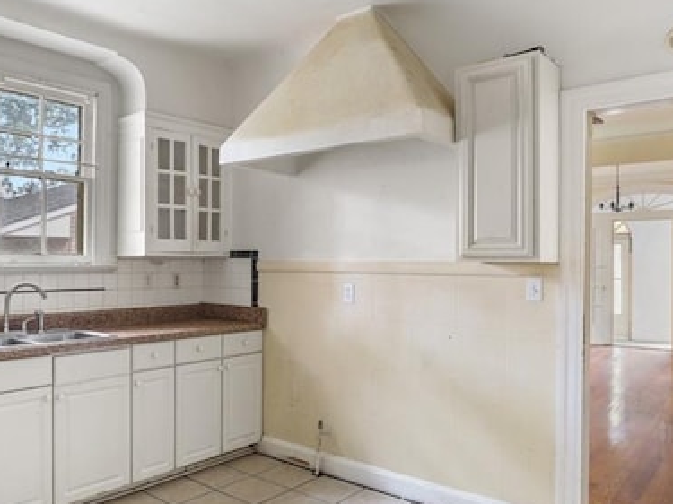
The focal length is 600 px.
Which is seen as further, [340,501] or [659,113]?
[659,113]

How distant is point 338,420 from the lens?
382 centimetres

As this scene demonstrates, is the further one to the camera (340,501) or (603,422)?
(603,422)

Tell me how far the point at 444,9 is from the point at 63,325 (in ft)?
9.50

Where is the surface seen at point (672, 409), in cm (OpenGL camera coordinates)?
(309, -148, -593)

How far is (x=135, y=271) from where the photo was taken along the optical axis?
4.07m

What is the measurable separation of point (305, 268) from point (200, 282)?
101 cm

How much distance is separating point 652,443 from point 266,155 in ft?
12.2

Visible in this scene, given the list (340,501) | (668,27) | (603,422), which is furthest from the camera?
(603,422)

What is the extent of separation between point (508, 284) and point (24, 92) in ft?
9.92

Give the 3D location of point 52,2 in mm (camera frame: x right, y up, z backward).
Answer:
(-1564, 1373, -3177)

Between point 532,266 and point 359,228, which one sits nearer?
point 532,266

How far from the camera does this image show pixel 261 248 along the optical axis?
4283 millimetres

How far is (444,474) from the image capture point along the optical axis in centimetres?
340

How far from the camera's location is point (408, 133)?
2.88 m

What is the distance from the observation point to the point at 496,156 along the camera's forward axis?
9.87ft

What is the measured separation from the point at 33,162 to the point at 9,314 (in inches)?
37.2

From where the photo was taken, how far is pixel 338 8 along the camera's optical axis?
3.48 metres

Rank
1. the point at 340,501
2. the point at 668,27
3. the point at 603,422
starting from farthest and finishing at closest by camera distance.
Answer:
1. the point at 603,422
2. the point at 340,501
3. the point at 668,27

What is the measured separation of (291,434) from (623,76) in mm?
2823

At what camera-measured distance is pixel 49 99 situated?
3.62m

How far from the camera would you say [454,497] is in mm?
3331

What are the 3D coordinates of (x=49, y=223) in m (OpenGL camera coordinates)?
(-1.83, 0.18, -3.60)
